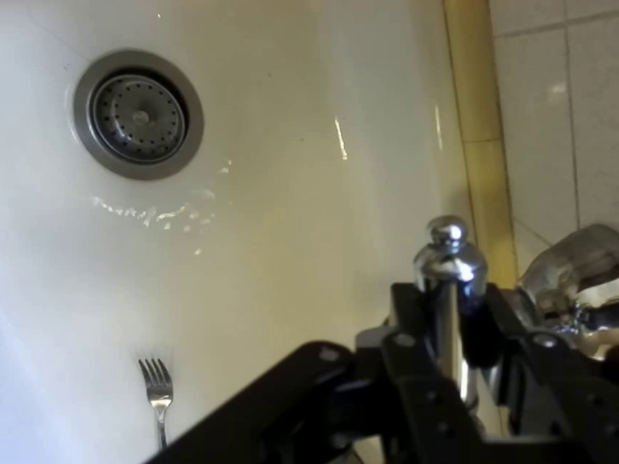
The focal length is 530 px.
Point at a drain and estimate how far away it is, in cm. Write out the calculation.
Location: (136, 98)
Edges: (138, 50), (138, 179)
Span in pixels = 179 - 50 = 129 px
Actual span ≈ 11.9 cm
Depth = focal length * actual span / span in pixels = 530 * 11.9 / 129 = 48.9 cm
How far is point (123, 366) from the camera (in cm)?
59.2
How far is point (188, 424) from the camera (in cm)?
62.7
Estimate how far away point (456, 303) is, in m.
0.153
